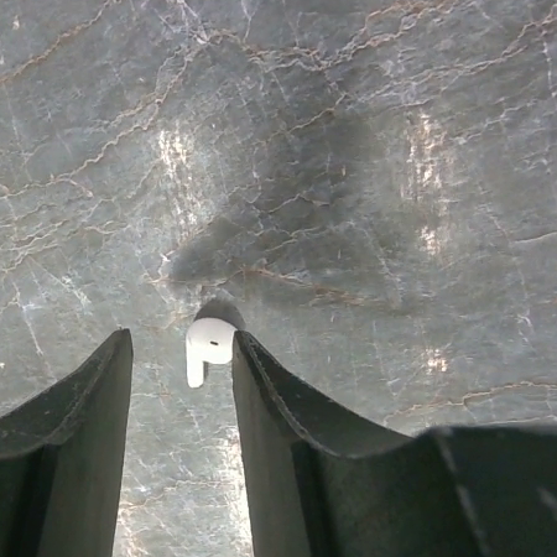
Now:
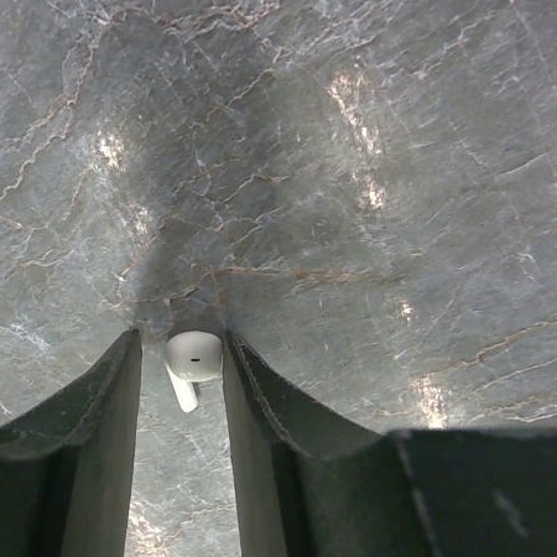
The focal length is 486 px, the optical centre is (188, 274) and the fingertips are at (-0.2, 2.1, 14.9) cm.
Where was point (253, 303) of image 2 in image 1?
[273, 305]
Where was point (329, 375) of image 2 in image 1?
[326, 385]
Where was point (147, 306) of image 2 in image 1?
[182, 287]
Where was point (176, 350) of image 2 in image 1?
[198, 331]
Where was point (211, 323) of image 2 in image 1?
[233, 314]
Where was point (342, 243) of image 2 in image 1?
[362, 270]
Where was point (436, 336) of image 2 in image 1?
[428, 372]
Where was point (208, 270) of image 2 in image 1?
[241, 268]
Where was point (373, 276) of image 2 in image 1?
[383, 306]
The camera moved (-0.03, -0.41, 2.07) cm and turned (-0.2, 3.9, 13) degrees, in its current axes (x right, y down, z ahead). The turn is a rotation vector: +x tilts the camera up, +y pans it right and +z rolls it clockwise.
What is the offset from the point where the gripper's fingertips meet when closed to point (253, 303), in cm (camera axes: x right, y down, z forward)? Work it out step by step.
Match in image 1: (273, 305)
Lens distortion: small
Without the rotation = (273, 305) rotated by (0.2, -3.9, -13) degrees = (244, 287)
Parallax in y = 287 - 303 = -16 px
Pixels from centre = 287 - 274 = 13 px
Depth = (focal length * move down - pixels from centre * move ahead) / parallax = (486 * (-0.41) - 13 * 2.07) / (-16) = (-199.26 - 26.91) / (-16) = -226.17 / (-16) = 14.1 cm
Right of the camera = (x - centre x) * depth / focal length = (253 - 188) * 14.1 / 486 = 1.9 cm
Down from the camera = (y - centre y) * depth / focal length = (303 - 274) * 14.1 / 486 = 0.8 cm
Offset = (right, down, depth) - fingertips = (1.9, 0.8, 14.1) - (-0.2, 2.1, 14.9) = (2.1, -1.3, -0.8) cm
Is that point where the fingertips would close? maybe
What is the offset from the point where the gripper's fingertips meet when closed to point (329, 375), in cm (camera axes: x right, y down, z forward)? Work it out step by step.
Match in image 1: (326, 385)
Lens distortion: small
Without the rotation = (326, 385) rotated by (0.2, -3.9, -13) degrees = (312, 352)
Parallax in y = 352 - 375 = -23 px
Pixels from centre = 352 - 274 = 78 px
Depth = (focal length * move down - pixels from centre * move ahead) / parallax = (486 * (-0.41) - 78 * 2.07) / (-23) = (-199.26 - 161.46) / (-23) = -360.72 / (-23) = 15.7 cm
Right of the camera = (x - centre x) * depth / focal length = (329 - 188) * 15.7 / 486 = 4.6 cm
Down from the camera = (y - centre y) * depth / focal length = (375 - 274) * 15.7 / 486 = 3.3 cm
Offset = (right, down, depth) - fingertips = (4.6, 3.3, 15.7) - (-0.2, 2.1, 14.9) = (4.8, 1.2, 0.8) cm
Is that point where the fingertips would close? maybe
